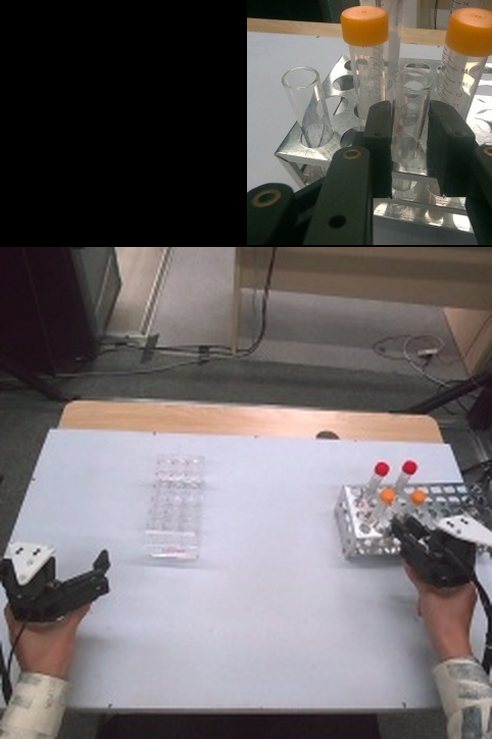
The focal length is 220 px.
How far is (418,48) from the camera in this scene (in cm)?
32.2

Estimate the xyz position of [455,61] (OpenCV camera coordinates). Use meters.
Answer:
(0.033, -0.023, 0.082)

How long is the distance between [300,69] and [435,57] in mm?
242

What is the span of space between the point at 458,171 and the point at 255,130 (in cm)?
22.4

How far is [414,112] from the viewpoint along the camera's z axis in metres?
0.086

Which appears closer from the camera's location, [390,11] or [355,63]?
[355,63]

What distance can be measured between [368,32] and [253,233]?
0.260ft

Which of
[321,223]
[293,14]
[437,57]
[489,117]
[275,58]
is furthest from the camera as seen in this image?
[293,14]

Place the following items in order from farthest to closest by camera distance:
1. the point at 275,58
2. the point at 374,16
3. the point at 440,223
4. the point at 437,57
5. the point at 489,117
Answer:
the point at 275,58 → the point at 437,57 → the point at 440,223 → the point at 489,117 → the point at 374,16

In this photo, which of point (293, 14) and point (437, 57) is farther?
point (293, 14)

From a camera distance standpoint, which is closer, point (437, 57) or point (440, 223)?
point (440, 223)

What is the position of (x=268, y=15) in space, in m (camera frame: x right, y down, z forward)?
(-0.559, -0.593, 1.292)

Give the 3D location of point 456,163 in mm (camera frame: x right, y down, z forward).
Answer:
(30, 14, 74)

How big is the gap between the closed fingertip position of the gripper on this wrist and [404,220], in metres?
0.068

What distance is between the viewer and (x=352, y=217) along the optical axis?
49mm

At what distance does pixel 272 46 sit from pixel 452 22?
35.8 centimetres

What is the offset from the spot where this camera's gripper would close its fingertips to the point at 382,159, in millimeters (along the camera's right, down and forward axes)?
(-17, 6, -33)

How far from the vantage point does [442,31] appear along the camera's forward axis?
383 mm

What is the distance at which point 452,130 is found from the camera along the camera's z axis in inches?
2.91

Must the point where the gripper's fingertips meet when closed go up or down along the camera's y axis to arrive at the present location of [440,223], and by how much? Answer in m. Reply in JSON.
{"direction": "down", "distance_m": 0.058}

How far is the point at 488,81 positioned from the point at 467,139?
0.289 ft

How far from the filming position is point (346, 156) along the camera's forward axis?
0.234 ft

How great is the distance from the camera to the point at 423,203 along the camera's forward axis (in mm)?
105

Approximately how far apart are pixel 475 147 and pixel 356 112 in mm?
80

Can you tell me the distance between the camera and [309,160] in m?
0.117

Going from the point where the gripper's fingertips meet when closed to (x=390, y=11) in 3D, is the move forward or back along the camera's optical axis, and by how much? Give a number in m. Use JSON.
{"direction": "forward", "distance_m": 0.018}

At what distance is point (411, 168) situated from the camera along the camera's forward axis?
9.1 cm
